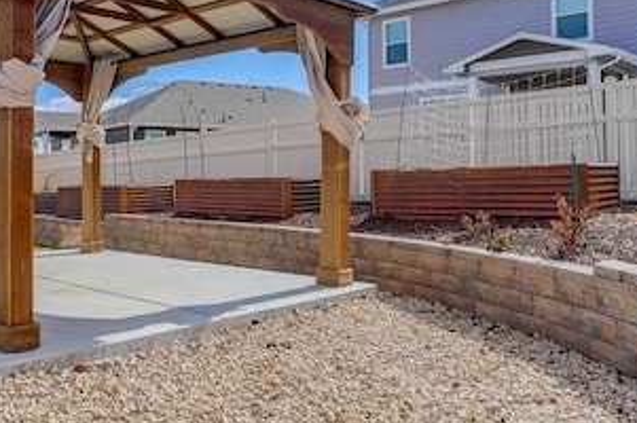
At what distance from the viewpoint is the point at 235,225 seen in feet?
26.5

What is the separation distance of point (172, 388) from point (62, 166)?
1126 centimetres

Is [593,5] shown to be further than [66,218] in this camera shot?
Yes

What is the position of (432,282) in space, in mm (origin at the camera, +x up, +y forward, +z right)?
(-601, 6053, 938)

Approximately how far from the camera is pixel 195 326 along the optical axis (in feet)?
14.6

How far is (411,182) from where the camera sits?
25.4ft

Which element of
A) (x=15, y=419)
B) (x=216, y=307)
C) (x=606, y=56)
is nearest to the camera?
(x=15, y=419)

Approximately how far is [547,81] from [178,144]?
7.65 metres

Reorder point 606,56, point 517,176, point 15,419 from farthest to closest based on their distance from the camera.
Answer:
1. point 606,56
2. point 517,176
3. point 15,419

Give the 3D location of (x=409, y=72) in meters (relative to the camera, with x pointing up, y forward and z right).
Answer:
(3.42, 16.41, 2.09)

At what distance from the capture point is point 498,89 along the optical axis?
1490 cm

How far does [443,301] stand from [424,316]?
422mm

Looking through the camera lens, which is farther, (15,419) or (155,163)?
(155,163)

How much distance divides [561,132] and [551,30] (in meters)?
7.71

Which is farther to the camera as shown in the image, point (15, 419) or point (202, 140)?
point (202, 140)

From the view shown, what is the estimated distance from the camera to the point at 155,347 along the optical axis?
4130mm

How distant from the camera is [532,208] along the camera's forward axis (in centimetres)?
702

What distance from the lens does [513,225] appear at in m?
7.02

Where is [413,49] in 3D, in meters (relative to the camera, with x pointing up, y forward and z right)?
(4.02, 16.55, 2.22)

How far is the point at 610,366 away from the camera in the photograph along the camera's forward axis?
4.50m

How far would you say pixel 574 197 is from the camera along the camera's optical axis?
6677 mm

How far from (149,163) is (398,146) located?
18.0 feet

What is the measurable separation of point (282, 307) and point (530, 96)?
4641 millimetres
